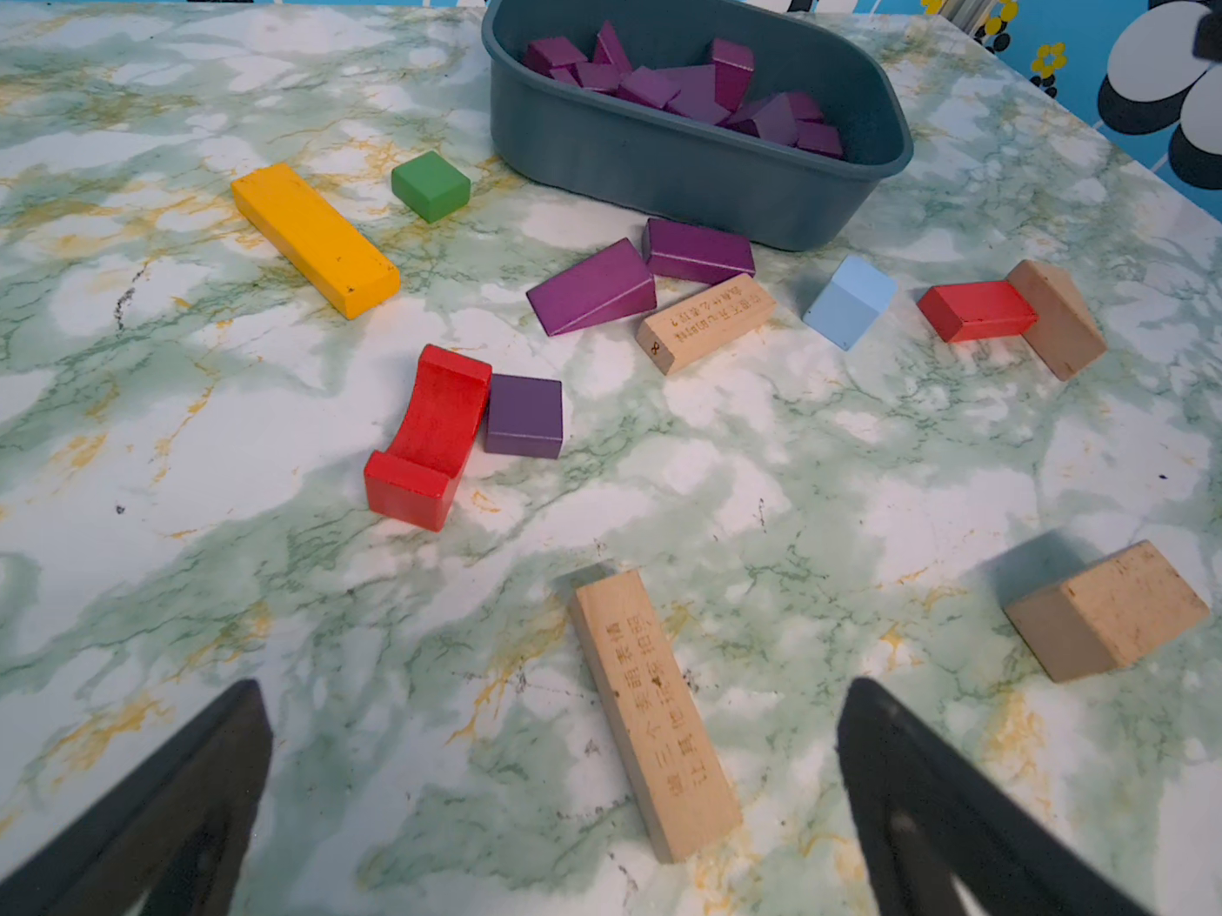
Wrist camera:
If the camera fired its flash, would the red block at (412, 473) catch more of that light than the green block at (430, 183)?
Yes.

For the red block at (412, 473) to have a smaller x coordinate than the purple bar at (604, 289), which way must the x-axis increase across the image: left or right?
Right.

From the camera's view, which side of the purple bar should I push, right or left, to slide it toward the red block at (412, 473)?
Right.

Reading the image from its top edge downward, does the purple cube at (523, 416) come after the green block at (430, 183)?
Yes.

If this image loads line by line from the bottom up, which of the green block at (430, 183) or the red block at (412, 473) appears on screen first?
The red block.

